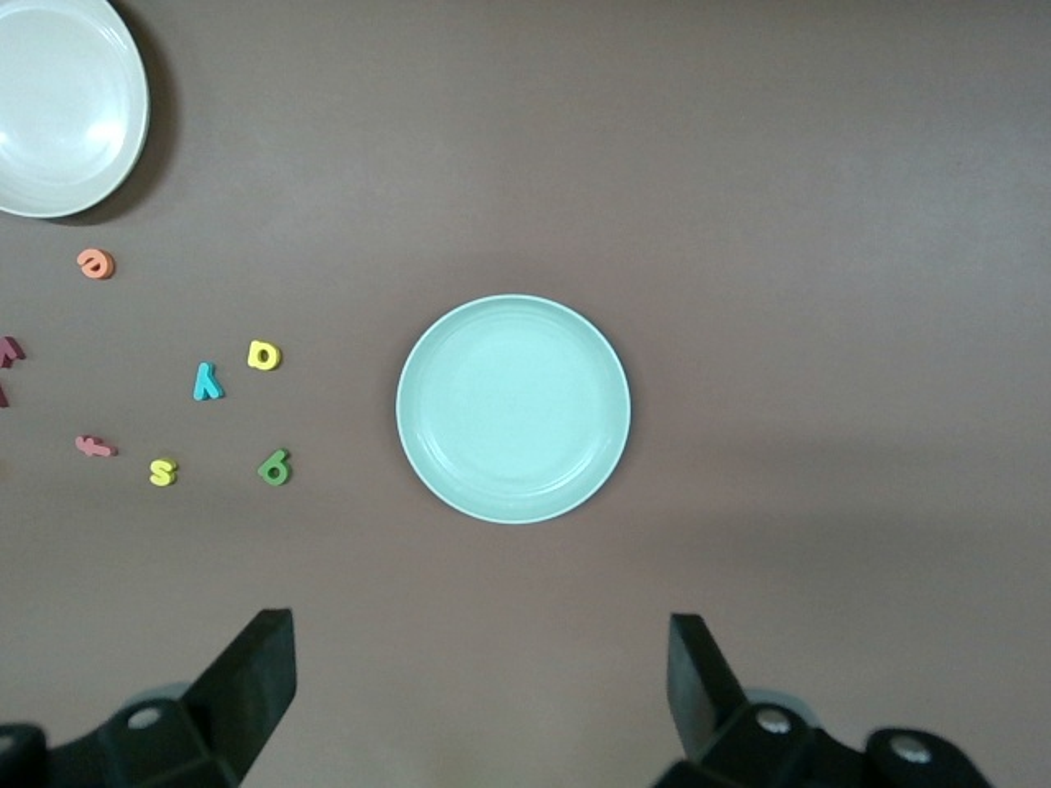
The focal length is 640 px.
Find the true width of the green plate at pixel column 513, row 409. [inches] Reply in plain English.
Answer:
The real width of the green plate at pixel column 513, row 409 is roughly 7.9 in.
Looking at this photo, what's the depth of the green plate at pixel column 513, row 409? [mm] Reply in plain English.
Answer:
The estimated depth of the green plate at pixel column 513, row 409 from the camera is 560 mm.
